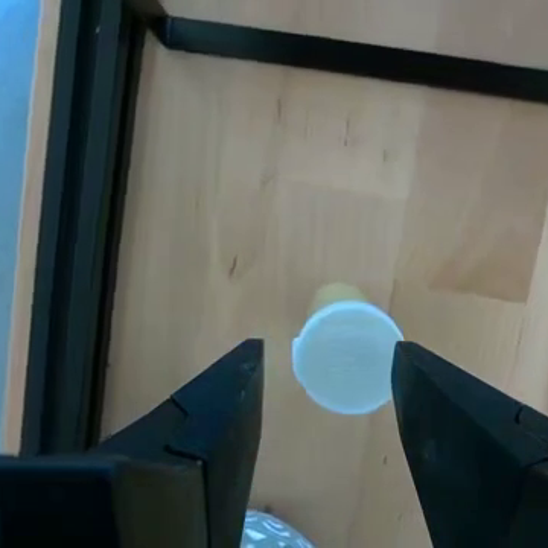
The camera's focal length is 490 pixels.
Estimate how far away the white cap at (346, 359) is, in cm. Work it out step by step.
Physical span: about 2.8 cm
Endpoints: (324, 406), (373, 305)
Apparent span = sqrt((373 - 324)^2 + (406 - 305)^2) = 112 px
Distance from the camera = focal length * physical span / apparent span = 490 * 2.8 / 112 = 12.2 cm
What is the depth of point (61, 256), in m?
0.168
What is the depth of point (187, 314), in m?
0.189
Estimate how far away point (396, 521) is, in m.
0.186
